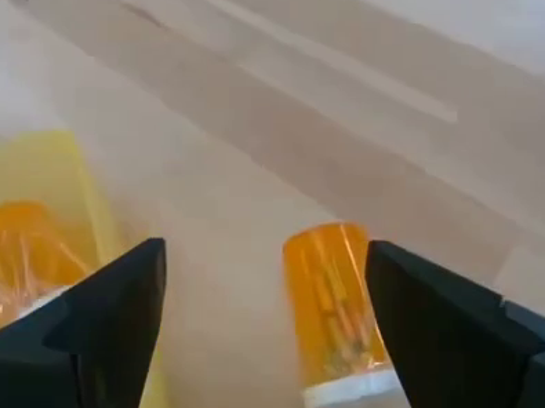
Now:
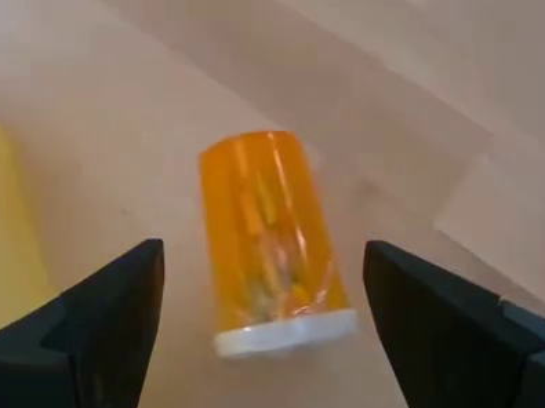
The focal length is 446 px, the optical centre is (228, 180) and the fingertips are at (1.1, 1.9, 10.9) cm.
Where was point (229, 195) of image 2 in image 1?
[310, 276]
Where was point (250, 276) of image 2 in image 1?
[328, 345]
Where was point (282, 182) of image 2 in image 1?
[352, 266]
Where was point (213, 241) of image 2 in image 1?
[293, 317]
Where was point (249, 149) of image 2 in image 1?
[324, 237]
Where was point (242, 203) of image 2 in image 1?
[317, 284]
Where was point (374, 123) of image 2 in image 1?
[422, 220]
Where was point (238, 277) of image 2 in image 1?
[320, 347]
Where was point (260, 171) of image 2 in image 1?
[334, 256]
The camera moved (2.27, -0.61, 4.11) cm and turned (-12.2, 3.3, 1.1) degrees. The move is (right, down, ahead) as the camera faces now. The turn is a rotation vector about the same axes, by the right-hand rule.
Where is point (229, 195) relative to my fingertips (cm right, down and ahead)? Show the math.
Match in image 1: (310, 276)
Lens distortion: small
With the camera's turn undone = (310, 276) rotated by (12.2, -3.3, -1.1) degrees = (283, 178)
Disparity in x = 283 - 229 = 54 px
Pixels from centre = 283 - 228 = 55 px
Depth = (focal length × move right - pixels from centre × move ahead) / disparity = (446 × 2.27 - 55 × 4.11) / 54 = (1012.42 - 226.05) / 54 = 786.37 / 54 = 14.6 cm
Right of the camera = (x - centre x) × depth / focal length = (229 - 228) × 14.6 / 446 = 0.0 cm
Down from the camera = (y - centre y) × depth / focal length = (195 - 180) × 14.6 / 446 = 0.5 cm
Offset = (right, down, depth) - fingertips = (0.0, 0.5, 14.6) - (1.1, 1.9, 10.9) = (-1.1, -1.4, 3.7) cm
Between the fingers? no
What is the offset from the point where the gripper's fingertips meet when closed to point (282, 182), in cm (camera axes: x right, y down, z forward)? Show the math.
Match in image 1: (352, 266)
Lens distortion: small
With the camera's turn undone = (352, 266) rotated by (12.2, -3.3, -1.1) degrees = (323, 167)
Disparity in x = 323 - 282 = 41 px
Pixels from centre = 323 - 228 = 95 px
Depth = (focal length × move right - pixels from centre × move ahead) / disparity = (446 × 2.27 - 95 × 4.11) / 41 = (1012.42 - 390.45) / 41 = 621.97 / 41 = 15.2 cm
Right of the camera = (x - centre x) × depth / focal length = (282 - 228) × 15.2 / 446 = 1.8 cm
Down from the camera = (y - centre y) × depth / focal length = (182 - 180) × 15.2 / 446 = 0.1 cm
Offset = (right, down, depth) - fingertips = (1.8, 0.1, 15.2) - (1.1, 1.9, 10.9) = (0.7, -1.8, 4.3) cm
Between the fingers? no
